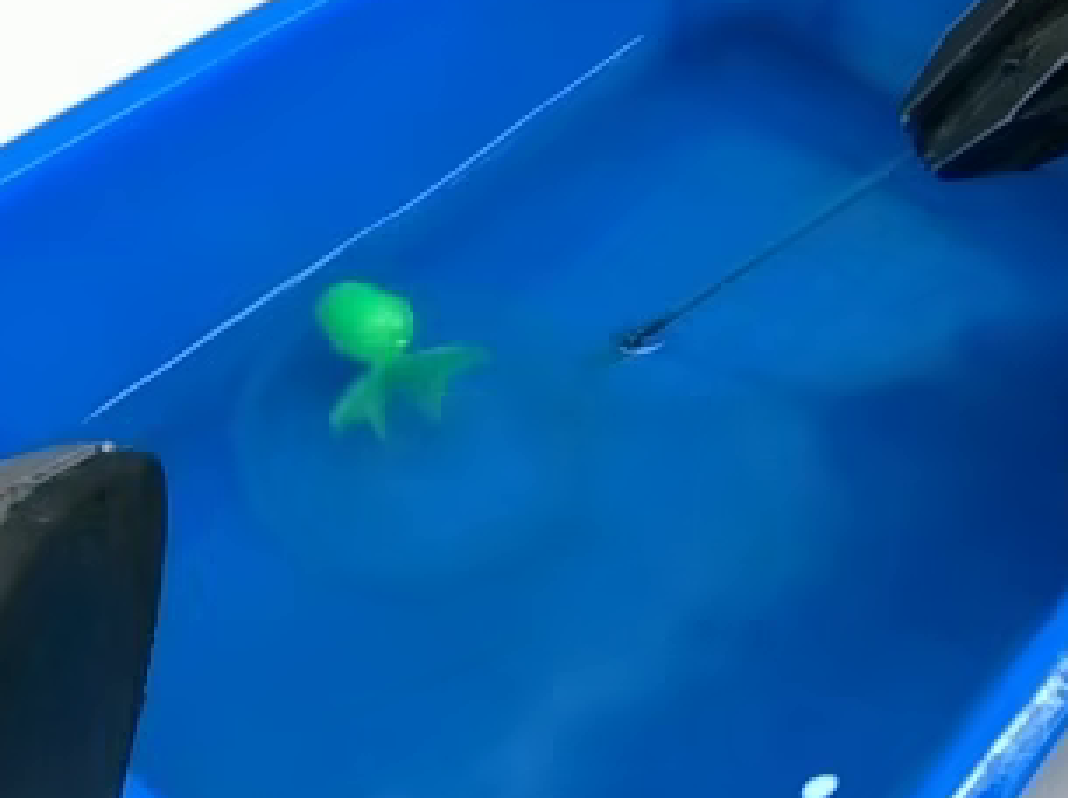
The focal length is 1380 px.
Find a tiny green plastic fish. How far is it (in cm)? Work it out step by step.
Pixel: (369, 320)
Edges: (337, 427), (411, 313)
Size in pixels = sqrt((411 - 337)**2 + (427 - 313)**2) = 136 px
Physical size ~ 2.7 cm
Distance from the camera = focal length * physical size / size in pixels = 1380 * 2.7 / 136 = 27.4 cm
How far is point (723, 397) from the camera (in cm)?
27.8
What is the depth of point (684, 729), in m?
0.233
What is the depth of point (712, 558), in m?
0.254
